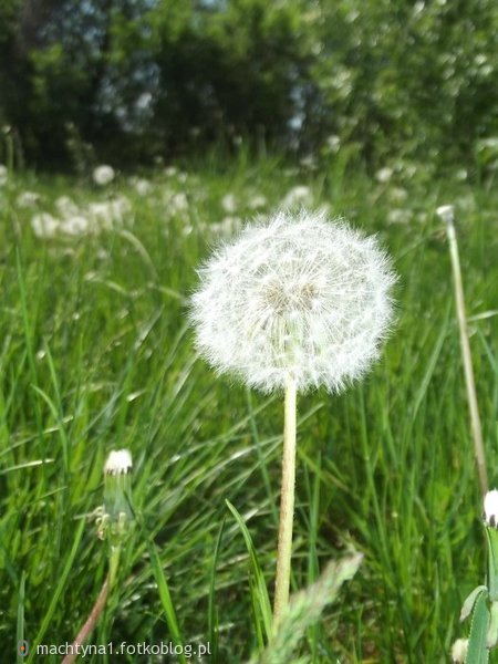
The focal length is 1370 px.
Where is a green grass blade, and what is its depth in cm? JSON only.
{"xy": [256, 574], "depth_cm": 35.2}
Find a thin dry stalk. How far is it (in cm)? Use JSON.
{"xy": [467, 356], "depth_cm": 43.7}
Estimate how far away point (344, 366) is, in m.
0.352
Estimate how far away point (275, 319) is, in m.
0.351
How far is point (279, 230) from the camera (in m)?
0.374
